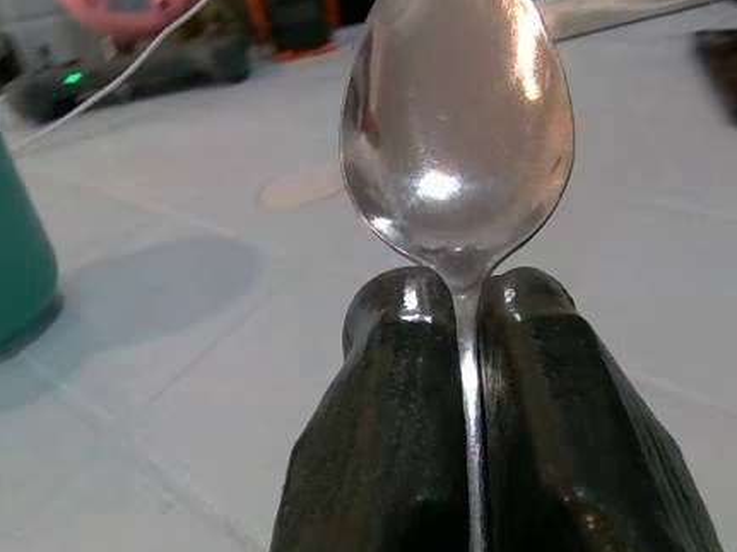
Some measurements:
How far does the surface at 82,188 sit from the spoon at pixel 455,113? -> About 352mm, straight-line.
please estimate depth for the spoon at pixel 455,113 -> Around 113mm.
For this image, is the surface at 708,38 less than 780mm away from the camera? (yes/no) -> yes
